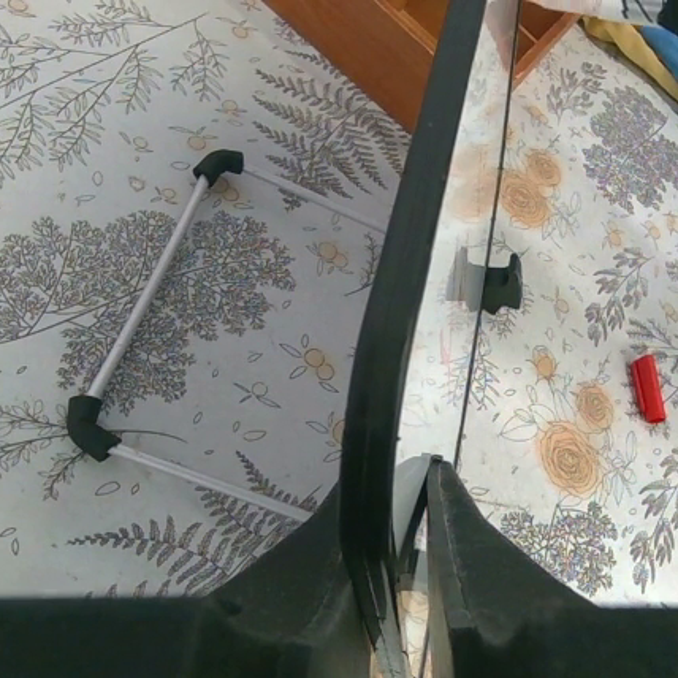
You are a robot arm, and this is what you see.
The straight-line distance between the gripper tips and the red marker at (x=643, y=379) is 290 millimeters.
